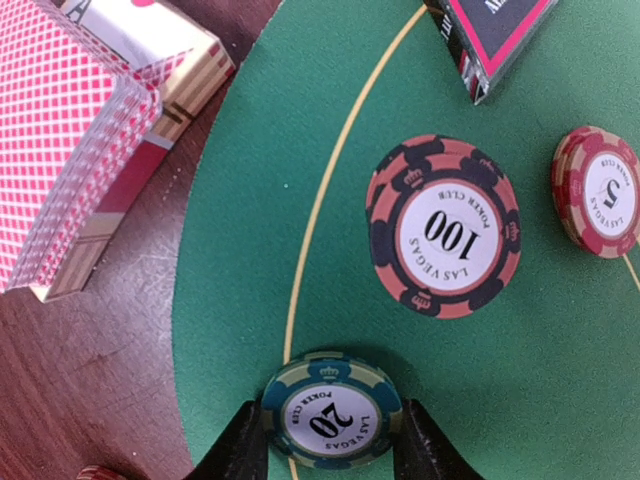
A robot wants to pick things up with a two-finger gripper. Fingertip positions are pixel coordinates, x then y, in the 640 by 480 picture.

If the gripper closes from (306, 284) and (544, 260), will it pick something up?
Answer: Yes

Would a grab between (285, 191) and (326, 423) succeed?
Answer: No

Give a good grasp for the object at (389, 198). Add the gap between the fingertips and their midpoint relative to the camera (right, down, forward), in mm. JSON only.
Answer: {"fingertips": [[429, 342], [434, 97]], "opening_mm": 68, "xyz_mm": [30, -5, 87]}

